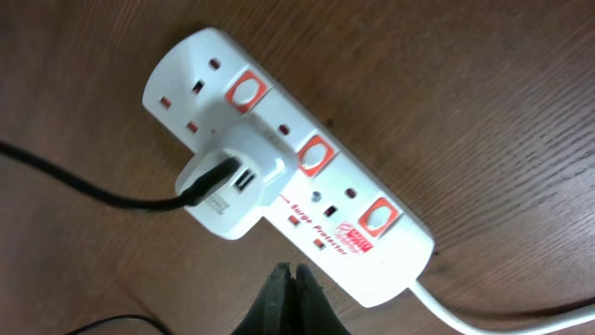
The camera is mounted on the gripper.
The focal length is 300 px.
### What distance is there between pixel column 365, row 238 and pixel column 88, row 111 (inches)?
Roughly 9.1 inches.

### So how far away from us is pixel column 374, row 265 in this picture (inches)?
Roughly 7.8 inches.

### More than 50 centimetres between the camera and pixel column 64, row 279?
Nope.

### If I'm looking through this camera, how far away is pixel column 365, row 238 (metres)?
Roughly 0.193 metres.

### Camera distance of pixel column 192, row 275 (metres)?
Roughly 0.265 metres.

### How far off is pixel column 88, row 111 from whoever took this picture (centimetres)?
Roughly 23.8 centimetres.

